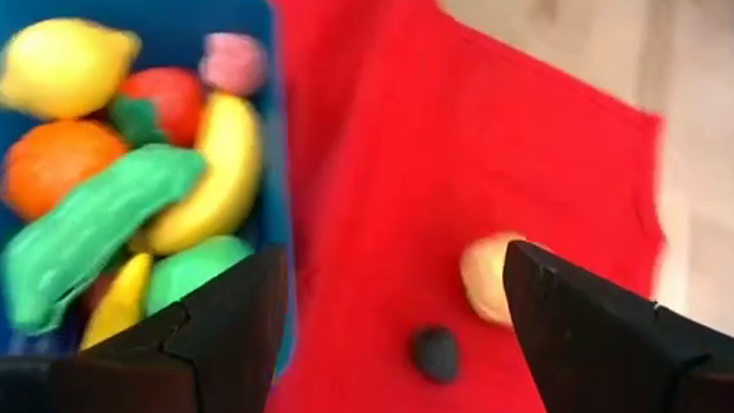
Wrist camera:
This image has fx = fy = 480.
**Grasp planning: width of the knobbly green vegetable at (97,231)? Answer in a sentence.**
In reality, the knobbly green vegetable at (97,231) is 2.8 centimetres wide.

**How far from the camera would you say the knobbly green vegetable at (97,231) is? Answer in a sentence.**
The knobbly green vegetable at (97,231) appears at a camera distance of 18.0 centimetres.

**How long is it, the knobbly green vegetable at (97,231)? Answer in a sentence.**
From one end to the other, the knobbly green vegetable at (97,231) is roughly 8.3 centimetres.

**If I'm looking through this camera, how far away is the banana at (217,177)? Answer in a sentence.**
Relative to the camera, the banana at (217,177) sits at a depth of 21.8 centimetres.

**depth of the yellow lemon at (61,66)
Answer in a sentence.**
From the viewpoint of this photo, the yellow lemon at (61,66) is 20.5 centimetres away.

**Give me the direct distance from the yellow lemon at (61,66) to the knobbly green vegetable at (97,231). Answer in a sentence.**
Between the yellow lemon at (61,66) and the knobbly green vegetable at (97,231), the distance is 7.8 centimetres.

